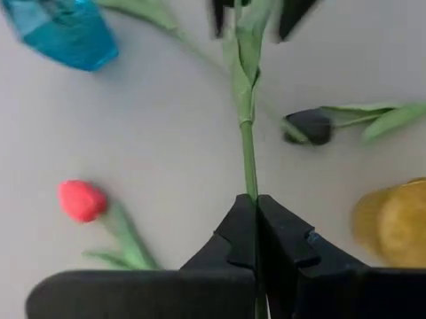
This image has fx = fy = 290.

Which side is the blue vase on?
Left.
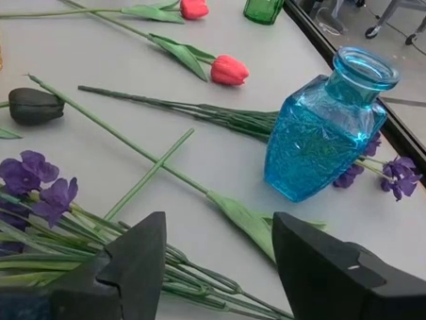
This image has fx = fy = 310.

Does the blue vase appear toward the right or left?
Right.
